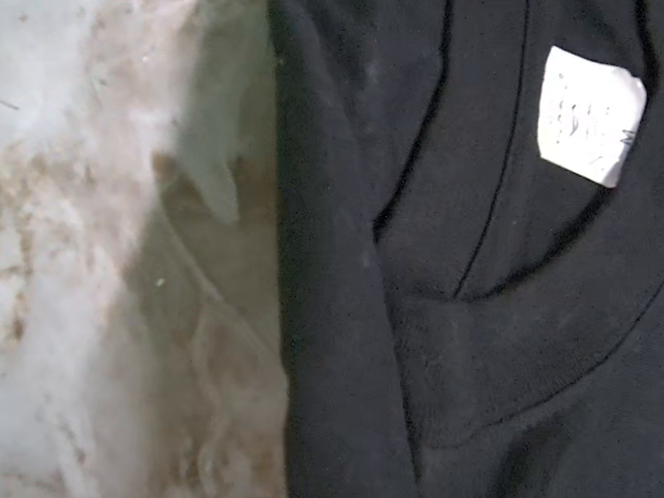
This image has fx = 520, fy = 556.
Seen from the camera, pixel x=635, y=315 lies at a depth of one hundred twenty-nine millimetres.
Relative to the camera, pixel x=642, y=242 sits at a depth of one hundred thirty-one millimetres.
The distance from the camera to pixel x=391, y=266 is one hundred eighteen millimetres.
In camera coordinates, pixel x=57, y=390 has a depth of one hundred twelve millimetres.
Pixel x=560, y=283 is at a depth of one hundred twenty-four millimetres.
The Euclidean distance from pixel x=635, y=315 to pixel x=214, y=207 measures one hundred eleven millimetres.
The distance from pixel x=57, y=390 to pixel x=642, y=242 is one hundred forty-four millimetres.
